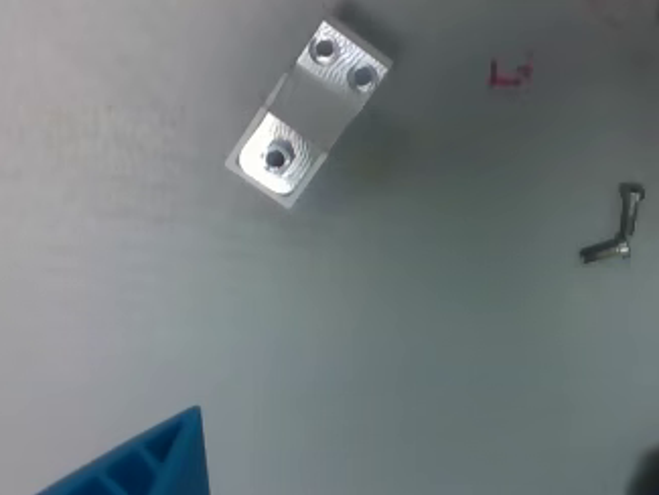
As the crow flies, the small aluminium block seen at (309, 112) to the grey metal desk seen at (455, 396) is 11.1 cm.
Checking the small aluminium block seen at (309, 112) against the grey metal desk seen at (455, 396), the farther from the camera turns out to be the grey metal desk.
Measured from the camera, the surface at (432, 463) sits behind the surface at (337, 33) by 7.4 cm.
